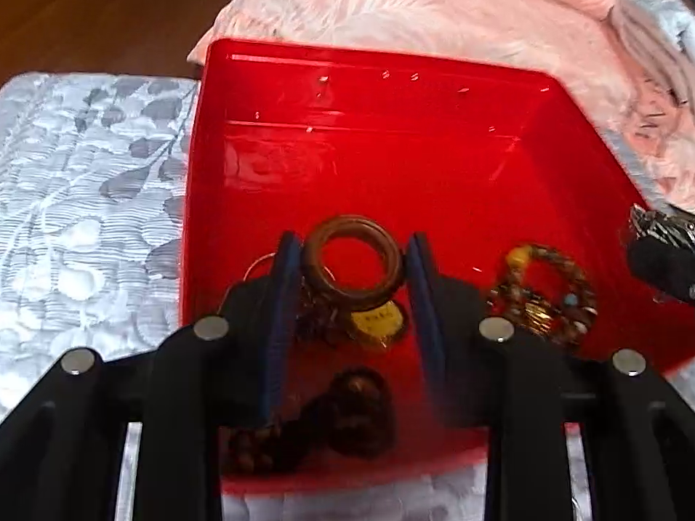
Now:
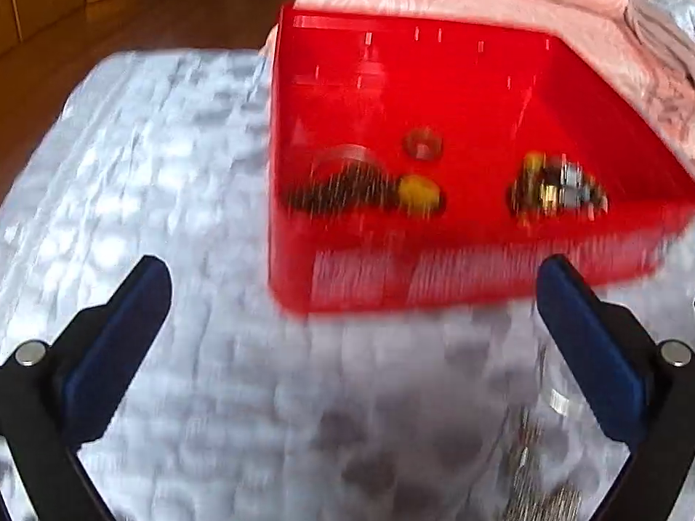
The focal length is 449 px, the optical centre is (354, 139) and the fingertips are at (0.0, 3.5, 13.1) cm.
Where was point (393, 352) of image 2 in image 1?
out of view
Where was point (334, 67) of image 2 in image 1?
[279, 108]
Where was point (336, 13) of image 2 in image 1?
[283, 44]
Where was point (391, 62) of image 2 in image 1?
[350, 104]
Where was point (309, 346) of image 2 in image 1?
out of view
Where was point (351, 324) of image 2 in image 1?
[291, 499]
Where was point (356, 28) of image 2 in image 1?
[309, 63]
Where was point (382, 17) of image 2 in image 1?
[342, 48]
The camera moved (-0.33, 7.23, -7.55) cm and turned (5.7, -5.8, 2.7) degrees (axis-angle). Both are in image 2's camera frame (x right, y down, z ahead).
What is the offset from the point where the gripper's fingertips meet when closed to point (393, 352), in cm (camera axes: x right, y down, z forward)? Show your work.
Same point in image 1: out of view, so can't triangulate
Estimated depth ≈ 19.4 cm
Right of the camera ≈ 1.8 cm
Down from the camera ≈ 10.0 cm
Offset = (right, down, depth) − fingertips = (1.8, 10.0, 19.4) − (0.0, 3.5, 13.1) = (1.8, 6.5, 6.3) cm
Between the fingers? no
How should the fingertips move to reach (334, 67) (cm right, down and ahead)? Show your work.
Same point in image 1: (279, 108)
Lens distortion: small
With the camera's turn undone = (279, 108) rotated by (-5.7, 5.8, -2.7) degrees = (325, 155)
Disparity in y = 155 − 67 = 88 px
Pixels from centre = 155 − 139 = 16 px
Depth = (focal length × move down − pixels from centre × move ahead) ÷ disparity = (449 × 7.23 − 16 × (-7.55)) ÷ 88 = (3246.27 − (-120.8)) ÷ 88 = 3367.07 ÷ 88 = 38.3 cm
Right of the camera = (x − centre x) × depth ÷ focal length = (334 − 354) × 38.3 ÷ 449 = -1.7 cm
Down from the camera = (y − centre y) × depth ÷ focal length = (67 − 139) × 38.3 ÷ 449 = -6.1 cm
Offset = (right, down, depth) − fingertips = (-1.7, -6.1, 38.3) − (0.0, 3.5, 13.1) = (-1.7, -9.6, 25.2) cm
Between the fingers? no
